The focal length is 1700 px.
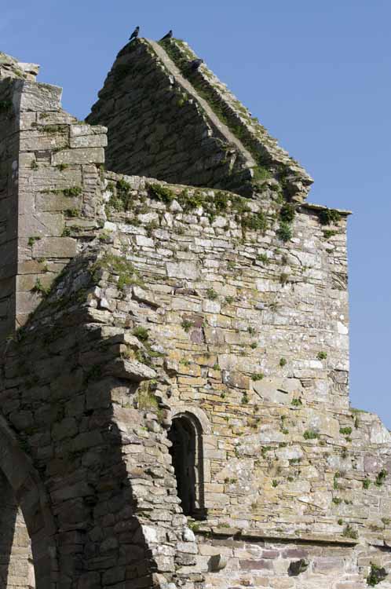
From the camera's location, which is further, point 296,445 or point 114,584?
point 296,445

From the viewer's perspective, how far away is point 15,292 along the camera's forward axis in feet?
60.6

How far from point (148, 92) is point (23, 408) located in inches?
272

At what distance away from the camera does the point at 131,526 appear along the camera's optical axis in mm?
15914

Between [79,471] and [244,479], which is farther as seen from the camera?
[244,479]

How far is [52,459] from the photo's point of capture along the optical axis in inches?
677

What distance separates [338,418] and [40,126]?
17.3 feet

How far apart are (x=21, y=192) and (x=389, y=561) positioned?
6.51m

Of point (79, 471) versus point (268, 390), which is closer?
point (79, 471)

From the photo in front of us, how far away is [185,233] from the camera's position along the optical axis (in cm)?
2031

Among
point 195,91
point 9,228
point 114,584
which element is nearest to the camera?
point 114,584

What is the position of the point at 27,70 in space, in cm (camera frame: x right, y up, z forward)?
(-203, 270, 2050)

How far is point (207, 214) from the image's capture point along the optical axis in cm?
2058

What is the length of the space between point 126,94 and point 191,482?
6.58m

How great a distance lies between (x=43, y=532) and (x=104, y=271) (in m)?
2.73

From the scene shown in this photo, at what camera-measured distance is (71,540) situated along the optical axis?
54.4 ft

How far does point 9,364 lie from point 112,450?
86.8 inches

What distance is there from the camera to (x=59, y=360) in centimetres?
1744

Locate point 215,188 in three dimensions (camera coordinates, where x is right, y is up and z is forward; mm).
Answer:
(257, 1355, 21844)

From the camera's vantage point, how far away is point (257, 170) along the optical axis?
850 inches

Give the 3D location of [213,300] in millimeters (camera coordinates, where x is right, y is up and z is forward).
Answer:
(210, -70, 20250)

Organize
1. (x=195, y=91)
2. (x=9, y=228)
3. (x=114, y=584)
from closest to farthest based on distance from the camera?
(x=114, y=584) → (x=9, y=228) → (x=195, y=91)

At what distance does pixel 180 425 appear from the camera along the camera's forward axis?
1969 cm
